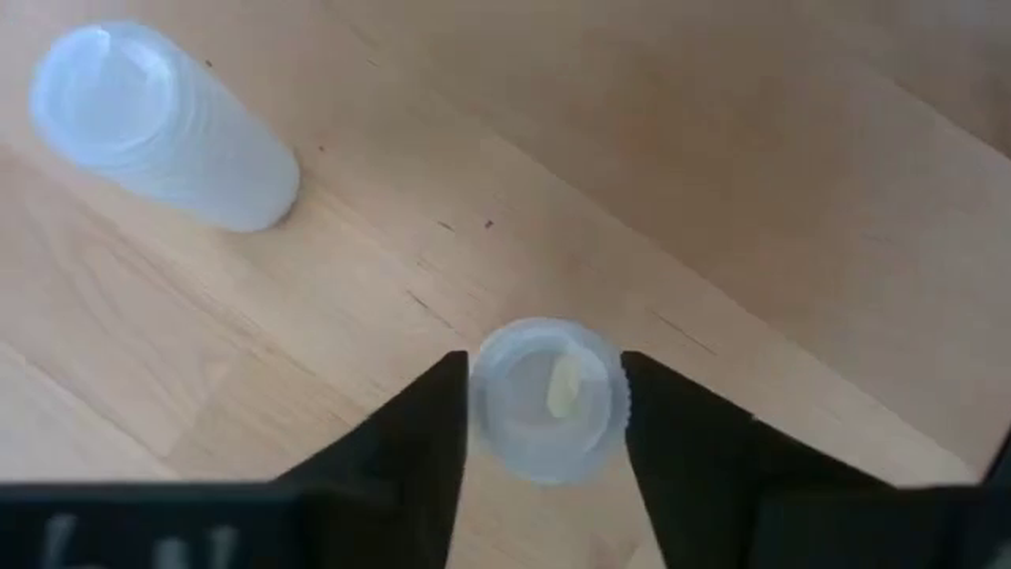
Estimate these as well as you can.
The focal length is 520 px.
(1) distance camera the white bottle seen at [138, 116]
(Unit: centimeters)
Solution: 10.3 cm.
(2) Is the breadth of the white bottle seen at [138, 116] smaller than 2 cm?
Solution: nope
